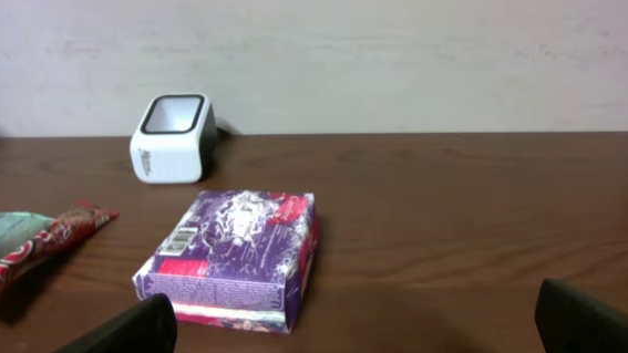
### Tell me which is farther from the gripper's fingertips, the box at x=228, y=267 or the long red-brown candy bar wrapper.
The long red-brown candy bar wrapper

### Horizontally in the photo, is the path from the teal plastic packet to the box at x=228, y=267 to the right or to the left?
Right

